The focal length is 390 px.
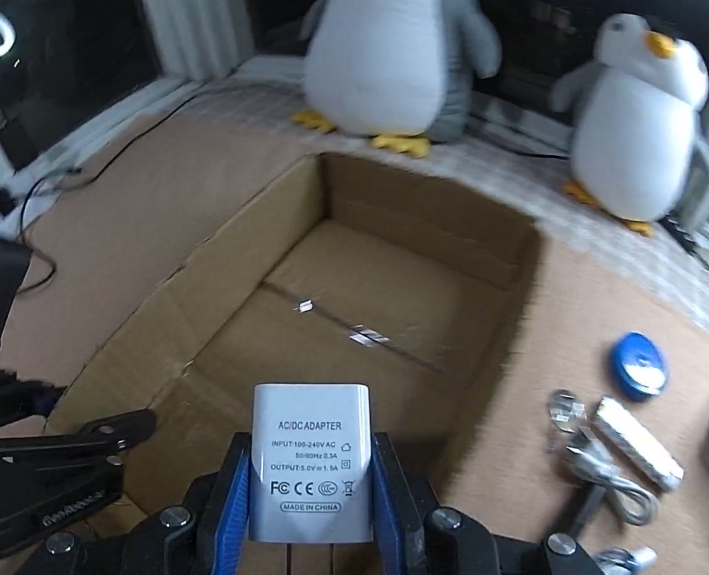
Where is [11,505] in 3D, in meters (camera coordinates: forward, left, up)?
(0.070, 0.106, -0.064)

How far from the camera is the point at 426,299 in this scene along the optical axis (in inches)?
9.93

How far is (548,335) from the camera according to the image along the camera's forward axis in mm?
243

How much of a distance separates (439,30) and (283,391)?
0.352m

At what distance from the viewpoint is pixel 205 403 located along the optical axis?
0.678 feet

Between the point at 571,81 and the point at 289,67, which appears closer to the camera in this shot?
the point at 571,81

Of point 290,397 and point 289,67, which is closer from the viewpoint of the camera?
point 290,397

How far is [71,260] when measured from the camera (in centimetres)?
29.8

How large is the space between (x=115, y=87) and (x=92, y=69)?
0.056 m

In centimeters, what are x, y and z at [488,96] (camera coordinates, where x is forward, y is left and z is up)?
(43.2, -17.3, 24.5)

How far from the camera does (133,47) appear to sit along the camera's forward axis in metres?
0.462

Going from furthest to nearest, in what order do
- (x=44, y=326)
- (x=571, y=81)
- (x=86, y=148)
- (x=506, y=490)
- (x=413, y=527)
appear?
(x=86, y=148) > (x=571, y=81) > (x=44, y=326) > (x=506, y=490) > (x=413, y=527)

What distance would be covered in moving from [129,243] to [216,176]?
0.109 meters

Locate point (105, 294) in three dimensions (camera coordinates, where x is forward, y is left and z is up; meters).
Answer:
(0.269, 0.200, 0.001)

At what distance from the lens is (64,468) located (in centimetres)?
10.3

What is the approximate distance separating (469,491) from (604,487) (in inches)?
3.31

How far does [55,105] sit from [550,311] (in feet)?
2.112

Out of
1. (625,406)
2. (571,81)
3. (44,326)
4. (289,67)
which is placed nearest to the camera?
(625,406)

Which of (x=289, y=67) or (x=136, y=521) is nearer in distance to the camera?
(x=136, y=521)

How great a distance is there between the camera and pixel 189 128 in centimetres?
43.9

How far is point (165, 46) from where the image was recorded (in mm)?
495

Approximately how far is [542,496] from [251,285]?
0.740 ft

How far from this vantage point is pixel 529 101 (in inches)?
16.33
